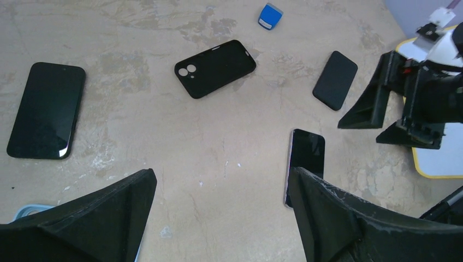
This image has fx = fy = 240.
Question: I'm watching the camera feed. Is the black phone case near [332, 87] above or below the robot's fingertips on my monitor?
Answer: above

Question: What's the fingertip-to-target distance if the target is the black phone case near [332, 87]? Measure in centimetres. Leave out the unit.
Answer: 44

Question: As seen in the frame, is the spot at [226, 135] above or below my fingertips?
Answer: above

